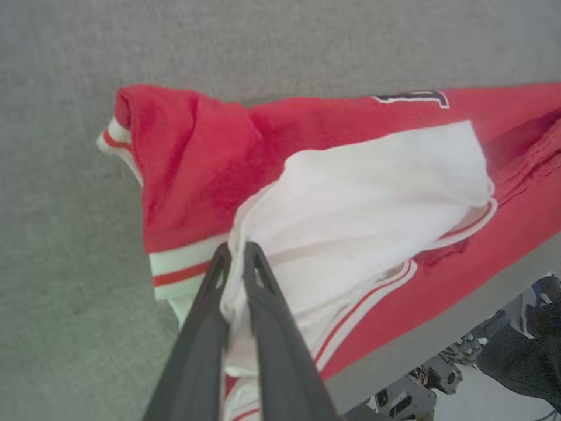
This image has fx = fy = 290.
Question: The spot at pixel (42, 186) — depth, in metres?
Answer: approx. 0.113 m

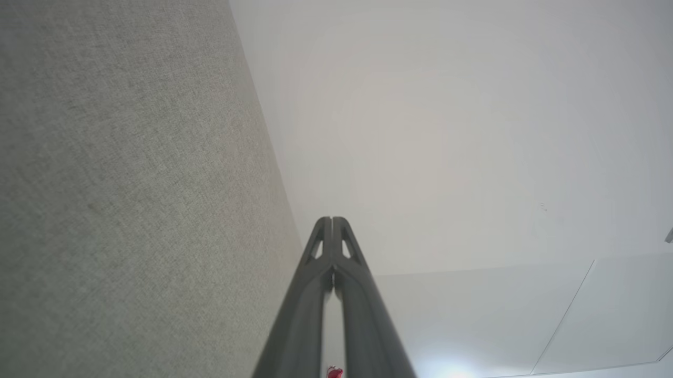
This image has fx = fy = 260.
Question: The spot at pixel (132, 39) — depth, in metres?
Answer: approx. 0.169 m

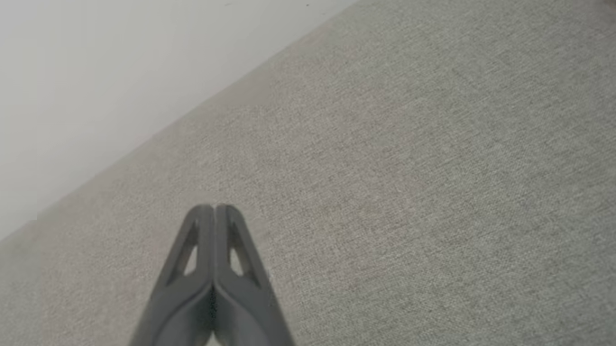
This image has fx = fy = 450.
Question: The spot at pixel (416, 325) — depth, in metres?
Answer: approx. 0.193 m

